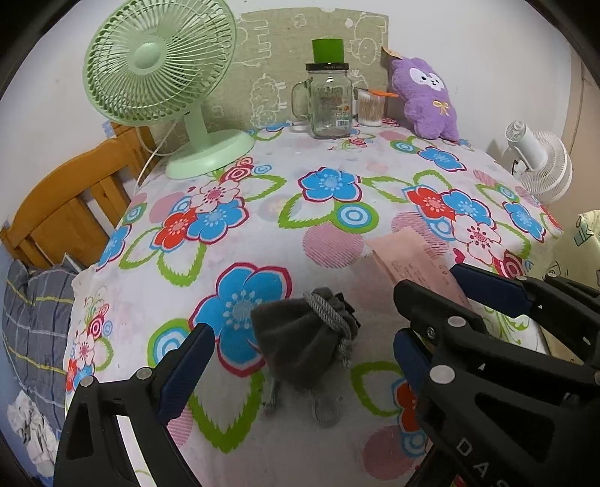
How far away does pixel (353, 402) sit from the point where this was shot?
4.7 in.
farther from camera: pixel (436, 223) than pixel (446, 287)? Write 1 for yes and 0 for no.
1
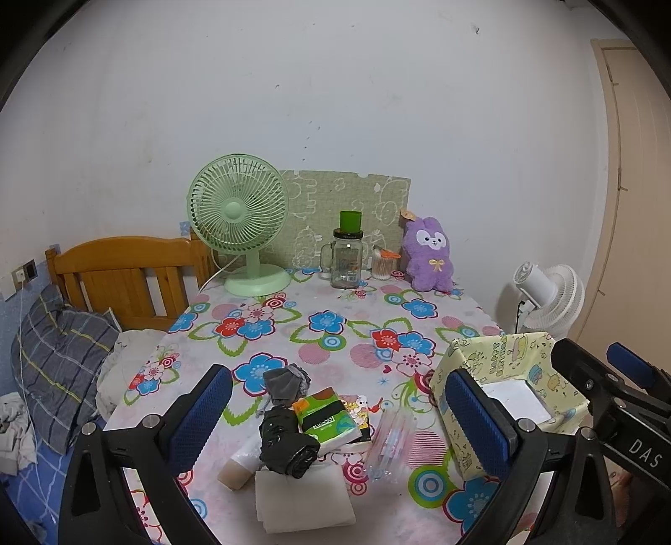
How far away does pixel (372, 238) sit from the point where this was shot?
29.0 in.
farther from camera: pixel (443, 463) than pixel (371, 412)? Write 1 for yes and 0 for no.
0
